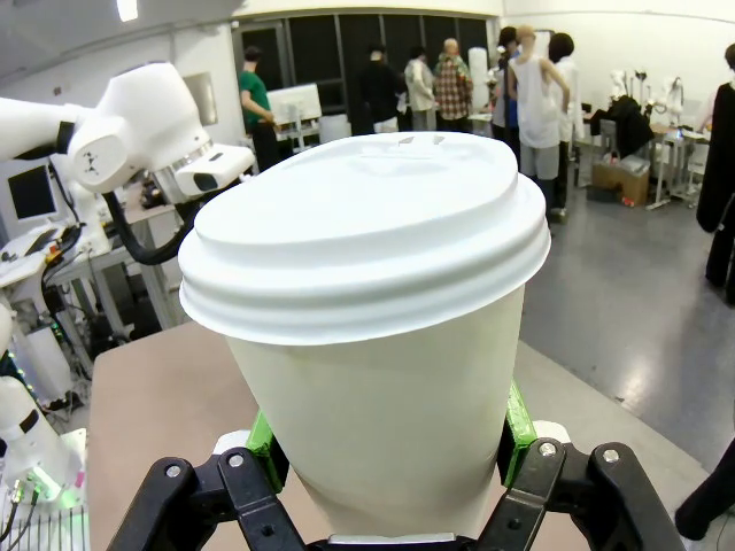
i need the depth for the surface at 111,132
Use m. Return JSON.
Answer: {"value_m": 0.37}
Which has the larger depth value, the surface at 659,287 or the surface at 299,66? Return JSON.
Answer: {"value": "surface at 299,66"}
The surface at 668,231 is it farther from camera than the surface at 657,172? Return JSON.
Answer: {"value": false}
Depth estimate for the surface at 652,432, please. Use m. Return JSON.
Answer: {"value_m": 1.40}
